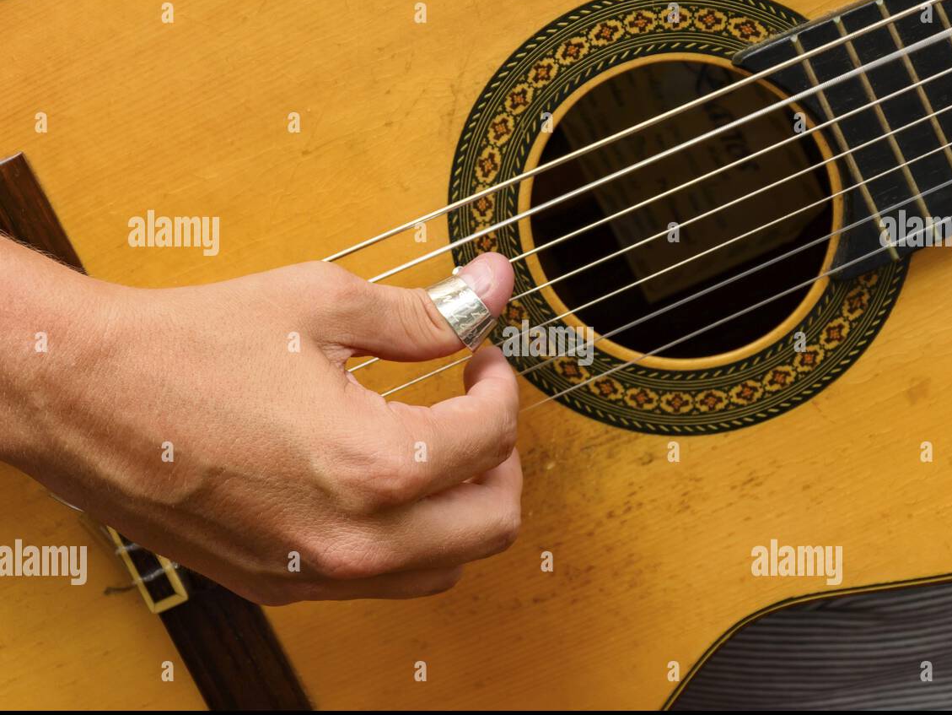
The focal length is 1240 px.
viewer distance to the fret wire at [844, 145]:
327 millimeters
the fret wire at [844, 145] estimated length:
65 millimeters
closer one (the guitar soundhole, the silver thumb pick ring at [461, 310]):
The silver thumb pick ring
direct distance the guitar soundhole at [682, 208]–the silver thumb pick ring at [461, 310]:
86 millimeters
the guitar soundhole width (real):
85 millimeters
